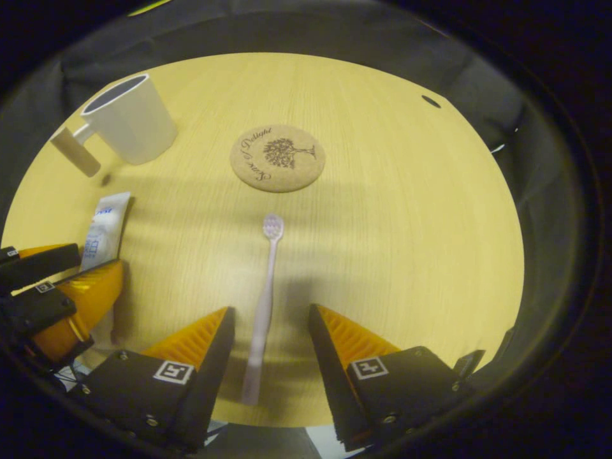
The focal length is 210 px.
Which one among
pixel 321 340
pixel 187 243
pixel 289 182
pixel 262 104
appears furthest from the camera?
pixel 262 104

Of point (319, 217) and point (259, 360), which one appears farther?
point (319, 217)

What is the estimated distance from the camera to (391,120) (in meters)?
0.250

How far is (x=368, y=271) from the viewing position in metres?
0.168

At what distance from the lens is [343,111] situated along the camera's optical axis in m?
0.244

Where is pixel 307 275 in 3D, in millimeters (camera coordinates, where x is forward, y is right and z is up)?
(161, 2, -40)

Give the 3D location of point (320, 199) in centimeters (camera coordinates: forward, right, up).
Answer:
(18.7, 1.4, 3.1)

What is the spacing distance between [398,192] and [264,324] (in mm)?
187

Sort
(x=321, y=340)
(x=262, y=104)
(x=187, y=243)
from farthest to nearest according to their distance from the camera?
(x=262, y=104) → (x=187, y=243) → (x=321, y=340)

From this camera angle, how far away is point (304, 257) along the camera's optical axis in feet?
0.544

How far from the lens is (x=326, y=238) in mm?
174

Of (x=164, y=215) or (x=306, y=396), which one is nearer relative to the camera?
(x=306, y=396)

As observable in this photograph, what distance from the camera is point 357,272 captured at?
16.7cm

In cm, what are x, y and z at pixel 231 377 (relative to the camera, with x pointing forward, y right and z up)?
(12.2, -5.3, -13.6)

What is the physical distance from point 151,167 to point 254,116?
0.141 metres

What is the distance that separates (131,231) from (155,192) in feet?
0.171

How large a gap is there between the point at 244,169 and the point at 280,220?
0.222 ft

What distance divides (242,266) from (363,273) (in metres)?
0.099

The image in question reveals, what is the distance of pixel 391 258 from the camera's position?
0.175 metres

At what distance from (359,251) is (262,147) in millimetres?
147

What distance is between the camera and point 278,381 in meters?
0.128

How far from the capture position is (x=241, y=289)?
0.493 feet

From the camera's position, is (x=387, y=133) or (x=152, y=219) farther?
(x=387, y=133)
